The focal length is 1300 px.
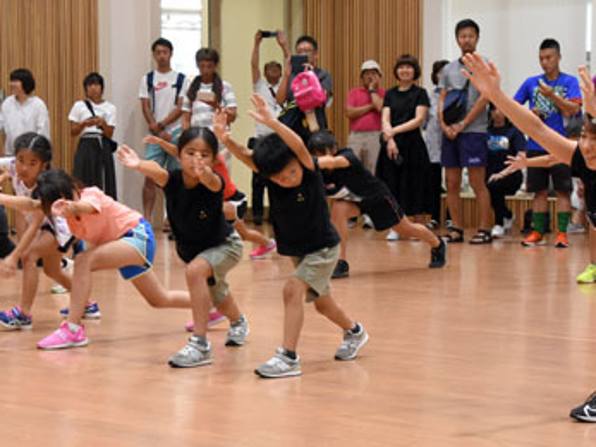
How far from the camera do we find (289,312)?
5.86m

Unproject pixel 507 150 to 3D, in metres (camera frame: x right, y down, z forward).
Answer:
(1.92, -0.67, 12.15)

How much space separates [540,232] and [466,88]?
150 cm

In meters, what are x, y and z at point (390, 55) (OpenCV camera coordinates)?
(1.02, -1.85, 14.43)

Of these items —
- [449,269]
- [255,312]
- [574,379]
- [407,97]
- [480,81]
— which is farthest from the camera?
[407,97]

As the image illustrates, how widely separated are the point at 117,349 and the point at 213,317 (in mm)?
706

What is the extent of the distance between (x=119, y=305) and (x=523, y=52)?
23.0 ft

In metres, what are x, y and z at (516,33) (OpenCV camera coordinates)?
(2.26, -1.97, 13.73)

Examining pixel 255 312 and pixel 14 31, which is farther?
pixel 14 31

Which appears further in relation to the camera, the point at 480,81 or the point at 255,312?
the point at 255,312

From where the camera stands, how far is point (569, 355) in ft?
20.8

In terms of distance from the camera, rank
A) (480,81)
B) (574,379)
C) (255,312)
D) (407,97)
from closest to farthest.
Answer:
(480,81), (574,379), (255,312), (407,97)

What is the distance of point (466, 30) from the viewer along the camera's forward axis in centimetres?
1117

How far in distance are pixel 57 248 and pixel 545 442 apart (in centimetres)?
353

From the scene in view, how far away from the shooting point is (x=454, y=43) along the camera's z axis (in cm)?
1423

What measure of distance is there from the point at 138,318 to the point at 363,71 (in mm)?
5932

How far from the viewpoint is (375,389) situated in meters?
5.58

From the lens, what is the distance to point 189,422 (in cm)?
494

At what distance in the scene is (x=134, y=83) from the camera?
13.2 m

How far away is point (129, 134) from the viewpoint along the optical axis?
13213 mm

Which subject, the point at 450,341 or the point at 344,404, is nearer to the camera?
the point at 344,404

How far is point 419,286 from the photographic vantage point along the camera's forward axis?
8831 millimetres

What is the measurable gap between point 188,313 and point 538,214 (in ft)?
15.2
